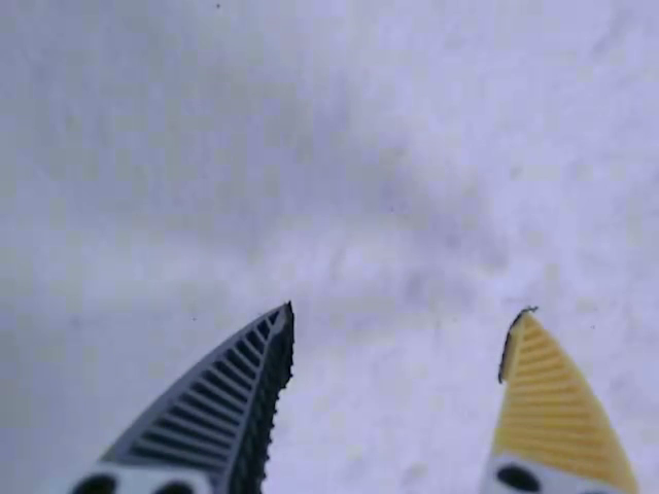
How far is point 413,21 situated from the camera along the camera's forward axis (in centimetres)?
14.2

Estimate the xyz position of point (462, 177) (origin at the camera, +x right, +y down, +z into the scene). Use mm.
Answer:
(43, -23, 150)

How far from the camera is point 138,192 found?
14.3 centimetres

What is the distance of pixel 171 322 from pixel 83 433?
1.84 inches

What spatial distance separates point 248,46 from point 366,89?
0.123ft

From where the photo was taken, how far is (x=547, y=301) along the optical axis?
15.7 cm

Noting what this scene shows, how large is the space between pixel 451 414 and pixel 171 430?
0.106 metres

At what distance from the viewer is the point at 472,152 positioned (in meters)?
0.149

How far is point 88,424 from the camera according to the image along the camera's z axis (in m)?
0.151

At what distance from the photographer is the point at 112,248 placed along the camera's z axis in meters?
0.144

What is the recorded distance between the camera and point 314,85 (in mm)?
142

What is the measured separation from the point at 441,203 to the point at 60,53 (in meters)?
0.123

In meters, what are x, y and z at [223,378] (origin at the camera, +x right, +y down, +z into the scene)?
(-0.022, 0.027, 0.098)

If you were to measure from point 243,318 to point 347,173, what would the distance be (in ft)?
0.189

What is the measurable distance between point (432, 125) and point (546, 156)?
3.9cm

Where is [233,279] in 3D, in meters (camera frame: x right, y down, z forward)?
(-0.031, 0.010, 0.149)

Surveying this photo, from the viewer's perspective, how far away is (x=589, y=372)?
0.162 metres

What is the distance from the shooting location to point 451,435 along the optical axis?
6.35 inches
